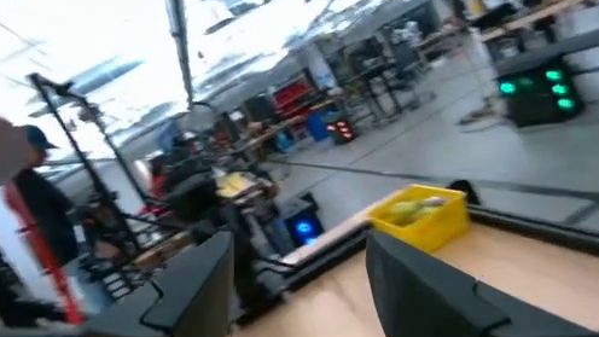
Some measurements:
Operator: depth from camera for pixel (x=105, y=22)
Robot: 3.7 metres
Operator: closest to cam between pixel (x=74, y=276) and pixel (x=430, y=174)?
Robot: pixel (x=74, y=276)
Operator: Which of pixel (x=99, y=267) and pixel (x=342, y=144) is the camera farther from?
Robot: pixel (x=342, y=144)
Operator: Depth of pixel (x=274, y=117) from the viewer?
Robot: 5.1 metres
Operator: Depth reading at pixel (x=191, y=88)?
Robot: 4.7 metres
